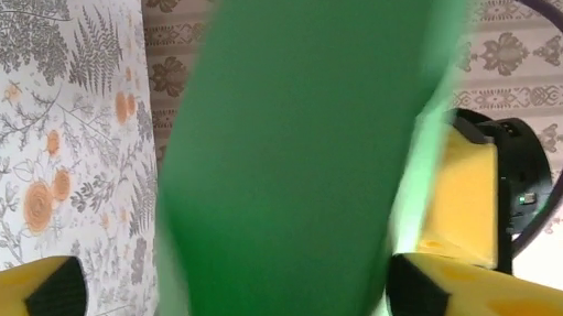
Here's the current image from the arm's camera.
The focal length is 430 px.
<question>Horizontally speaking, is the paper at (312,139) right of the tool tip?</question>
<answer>Yep</answer>
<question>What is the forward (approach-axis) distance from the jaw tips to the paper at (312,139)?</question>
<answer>About 0.021 metres</answer>
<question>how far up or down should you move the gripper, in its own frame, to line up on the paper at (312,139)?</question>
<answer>0.022 metres up</answer>
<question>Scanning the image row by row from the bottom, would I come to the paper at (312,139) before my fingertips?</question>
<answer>Nope</answer>
